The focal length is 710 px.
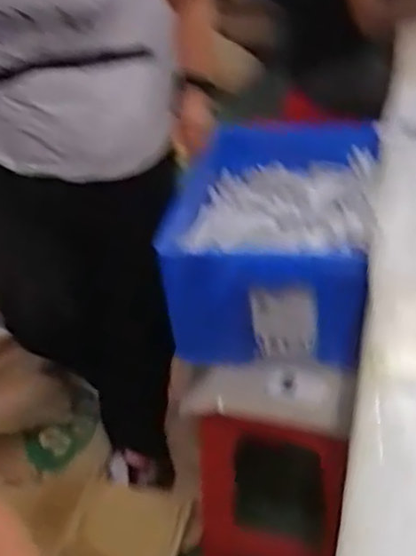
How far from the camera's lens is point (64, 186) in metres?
1.28

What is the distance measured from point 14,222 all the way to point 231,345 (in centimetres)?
46.1

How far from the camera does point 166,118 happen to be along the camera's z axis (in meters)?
1.27

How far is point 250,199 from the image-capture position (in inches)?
56.76

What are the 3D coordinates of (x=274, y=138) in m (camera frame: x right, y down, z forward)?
(0.148, -0.312, 1.552)

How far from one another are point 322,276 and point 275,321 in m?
0.13

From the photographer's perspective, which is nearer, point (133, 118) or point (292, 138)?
point (133, 118)

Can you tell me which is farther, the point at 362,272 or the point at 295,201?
the point at 295,201

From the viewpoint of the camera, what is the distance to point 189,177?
1.29 metres

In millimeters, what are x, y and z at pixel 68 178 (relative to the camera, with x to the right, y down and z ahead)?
(-240, -174, 1249)

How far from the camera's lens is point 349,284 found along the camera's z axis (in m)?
1.06

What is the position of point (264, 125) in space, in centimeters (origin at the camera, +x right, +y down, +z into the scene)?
(12.7, -34.1, 155.5)

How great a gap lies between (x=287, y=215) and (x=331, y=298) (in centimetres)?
31.4

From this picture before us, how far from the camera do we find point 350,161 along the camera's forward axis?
4.784 feet

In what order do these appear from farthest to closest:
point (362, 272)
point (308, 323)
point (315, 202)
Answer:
point (315, 202), point (308, 323), point (362, 272)

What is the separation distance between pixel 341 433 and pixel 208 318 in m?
0.30

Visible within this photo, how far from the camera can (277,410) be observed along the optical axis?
112.9 cm

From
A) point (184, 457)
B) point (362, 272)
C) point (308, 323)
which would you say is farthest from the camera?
point (184, 457)

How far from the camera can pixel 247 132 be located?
1.57 meters

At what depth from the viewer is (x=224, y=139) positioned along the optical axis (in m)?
1.59

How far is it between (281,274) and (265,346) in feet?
0.53

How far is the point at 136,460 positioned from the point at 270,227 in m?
0.60

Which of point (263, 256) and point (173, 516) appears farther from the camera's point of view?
point (173, 516)
